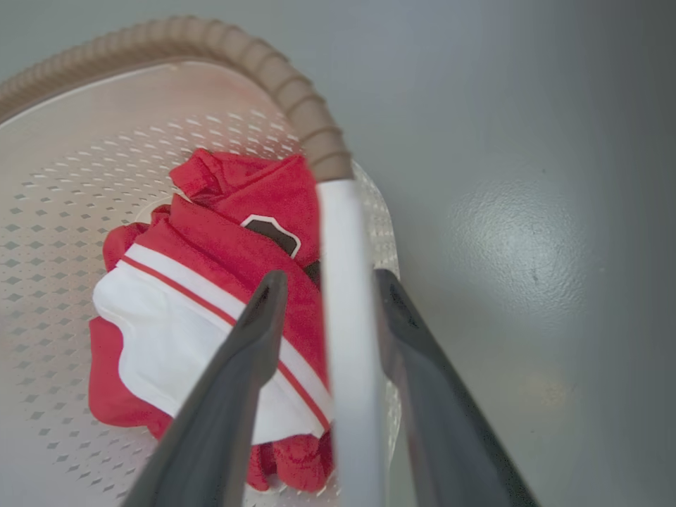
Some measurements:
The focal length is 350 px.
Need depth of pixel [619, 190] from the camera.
7.3 in.
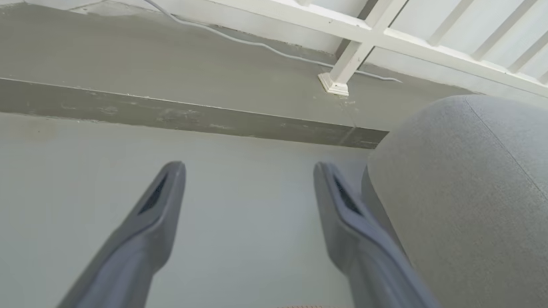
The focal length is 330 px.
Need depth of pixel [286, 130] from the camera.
28.7 in.
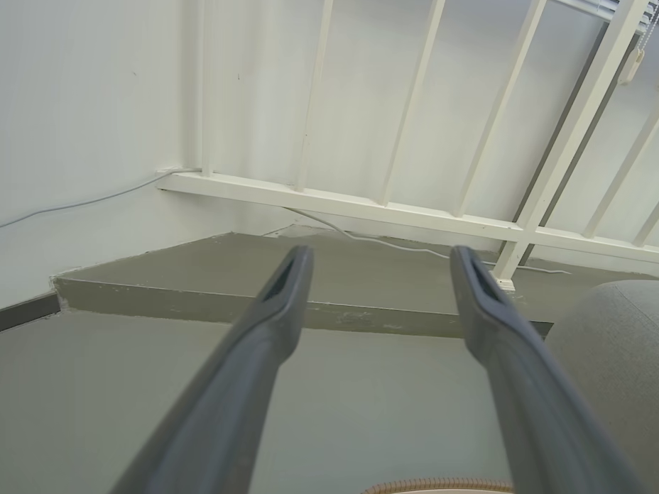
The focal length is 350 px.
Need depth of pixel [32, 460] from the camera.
18.7 in.
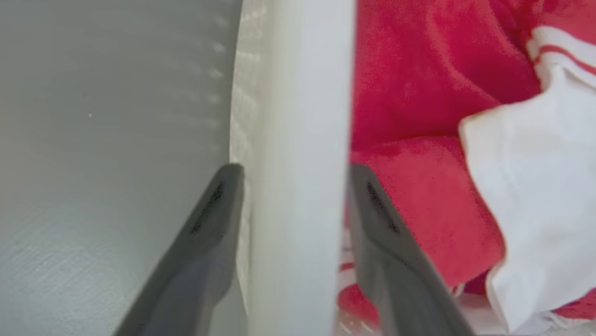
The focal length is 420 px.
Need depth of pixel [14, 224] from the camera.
6.5 in.
